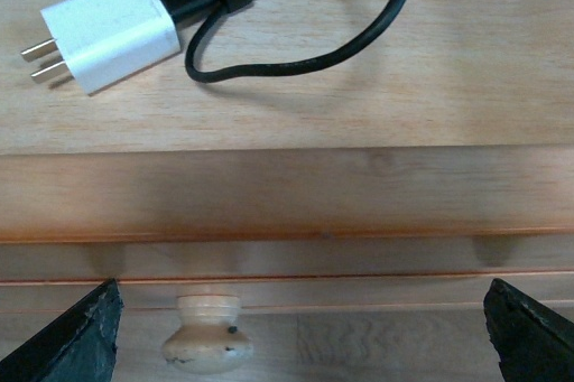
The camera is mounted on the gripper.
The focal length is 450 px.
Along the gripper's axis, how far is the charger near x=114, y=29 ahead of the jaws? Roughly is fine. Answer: 0.10 m
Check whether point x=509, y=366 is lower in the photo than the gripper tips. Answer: Yes
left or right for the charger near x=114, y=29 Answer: Left
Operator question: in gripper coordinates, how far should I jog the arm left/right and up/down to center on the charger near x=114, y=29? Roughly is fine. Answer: 0.06 m to the left / 0.04 m up
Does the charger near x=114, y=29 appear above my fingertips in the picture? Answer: Yes
